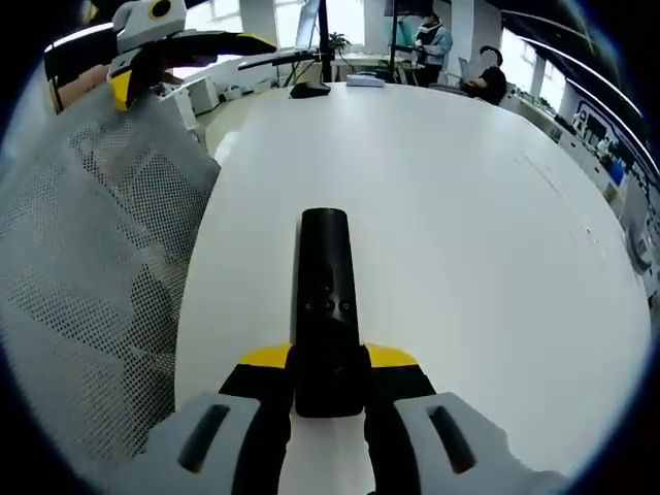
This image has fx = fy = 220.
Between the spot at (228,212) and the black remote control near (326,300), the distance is 148 mm.
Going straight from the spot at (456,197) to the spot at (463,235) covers 56 mm.
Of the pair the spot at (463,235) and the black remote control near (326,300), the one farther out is the spot at (463,235).
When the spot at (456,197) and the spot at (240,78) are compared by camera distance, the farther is the spot at (240,78).
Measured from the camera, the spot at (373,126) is 318 mm away.
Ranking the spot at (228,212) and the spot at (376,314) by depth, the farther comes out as the spot at (228,212).
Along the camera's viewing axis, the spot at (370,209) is 198 mm out.
